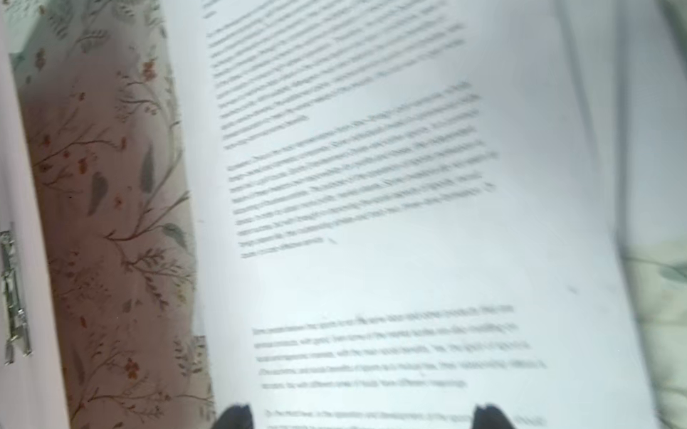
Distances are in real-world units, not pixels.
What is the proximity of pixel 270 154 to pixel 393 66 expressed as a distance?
0.080m

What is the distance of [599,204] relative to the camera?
6.39 inches

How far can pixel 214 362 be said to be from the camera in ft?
0.901

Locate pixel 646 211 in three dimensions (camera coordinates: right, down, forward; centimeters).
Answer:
(10.0, -0.1, 15.5)

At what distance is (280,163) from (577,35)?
0.476 ft

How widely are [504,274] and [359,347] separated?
77 millimetres

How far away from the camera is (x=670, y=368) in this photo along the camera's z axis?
15.6 centimetres

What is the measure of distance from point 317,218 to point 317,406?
85mm

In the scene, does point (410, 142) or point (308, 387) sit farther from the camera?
point (308, 387)

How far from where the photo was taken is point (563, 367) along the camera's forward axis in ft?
0.574

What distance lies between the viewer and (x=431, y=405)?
0.207m

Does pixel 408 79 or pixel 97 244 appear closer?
pixel 408 79

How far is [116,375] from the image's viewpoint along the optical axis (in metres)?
0.342

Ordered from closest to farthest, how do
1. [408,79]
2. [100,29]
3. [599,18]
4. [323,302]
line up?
1. [599,18]
2. [408,79]
3. [323,302]
4. [100,29]

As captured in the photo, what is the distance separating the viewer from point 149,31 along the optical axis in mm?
299

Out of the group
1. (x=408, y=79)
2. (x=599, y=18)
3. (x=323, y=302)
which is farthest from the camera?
(x=323, y=302)

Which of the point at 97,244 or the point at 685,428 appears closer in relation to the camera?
the point at 685,428

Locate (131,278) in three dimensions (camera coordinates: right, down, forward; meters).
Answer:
(-0.137, 0.037, 0.326)

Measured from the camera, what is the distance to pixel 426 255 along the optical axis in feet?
0.661

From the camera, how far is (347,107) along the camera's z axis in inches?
8.55

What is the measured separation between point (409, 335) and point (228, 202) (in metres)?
0.119

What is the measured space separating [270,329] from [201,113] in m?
0.118

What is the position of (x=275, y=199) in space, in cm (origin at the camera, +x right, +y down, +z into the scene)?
(-3.4, -0.8, 24.6)
